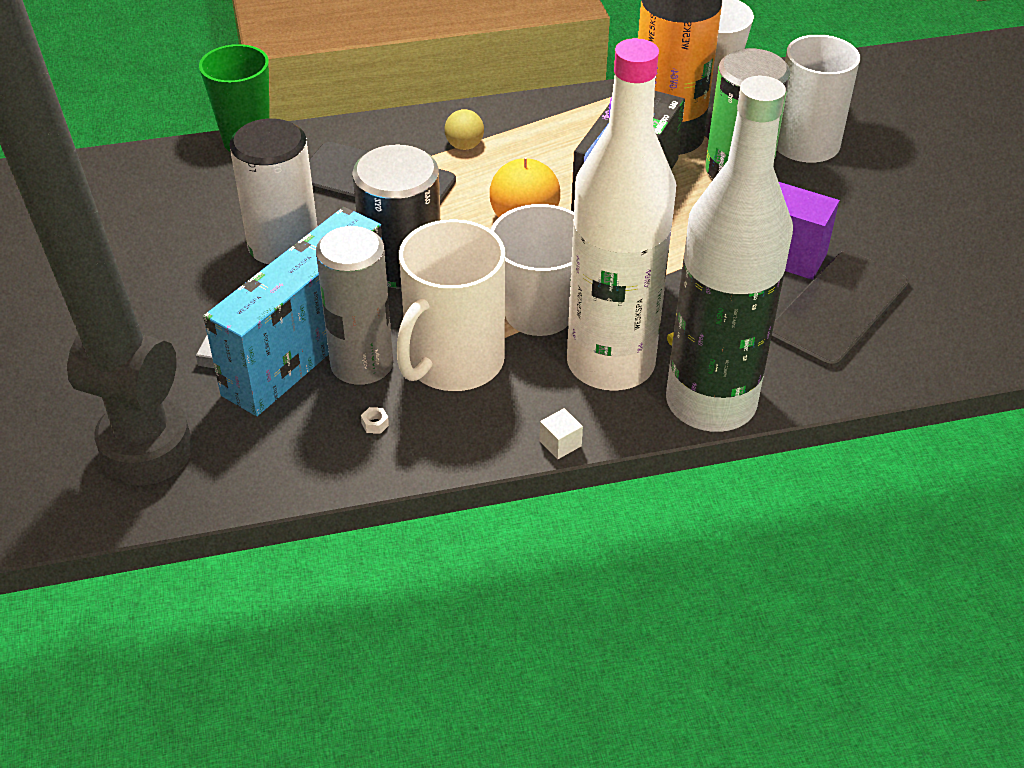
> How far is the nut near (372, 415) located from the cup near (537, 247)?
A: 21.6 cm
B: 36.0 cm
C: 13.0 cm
A: 21.6 cm
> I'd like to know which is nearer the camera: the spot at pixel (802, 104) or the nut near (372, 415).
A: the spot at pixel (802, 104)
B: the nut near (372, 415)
B: the nut near (372, 415)
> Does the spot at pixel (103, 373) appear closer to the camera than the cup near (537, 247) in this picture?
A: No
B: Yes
B: Yes
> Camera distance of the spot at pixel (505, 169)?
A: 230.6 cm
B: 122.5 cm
B: 122.5 cm
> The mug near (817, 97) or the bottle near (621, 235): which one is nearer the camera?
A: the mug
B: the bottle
B: the bottle
